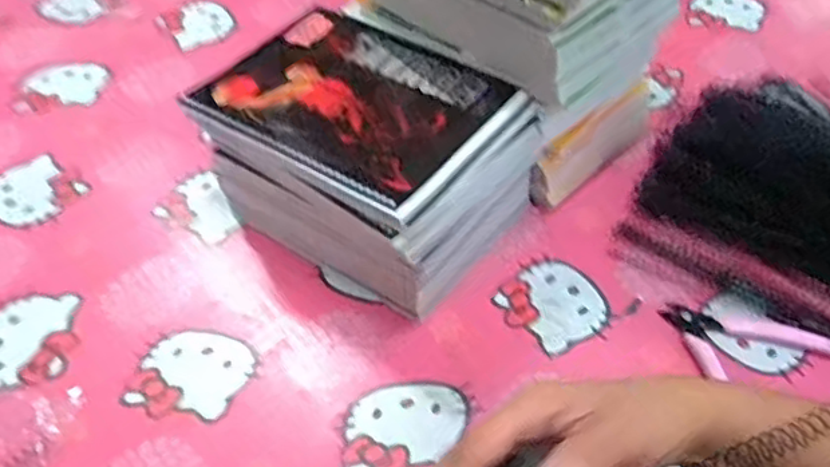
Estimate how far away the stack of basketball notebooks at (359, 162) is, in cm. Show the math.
Opposite edges: (222, 71), (511, 227)
Actual size ≈ 25.1 cm
Size in pixels = sqrt((511 - 222)^2 + (227 - 71)^2) = 328 px
Focal length ≈ 760 px
Distance from the camera = focal length * actual size / size in pixels = 760 * 25.1 / 328 = 58.2 cm
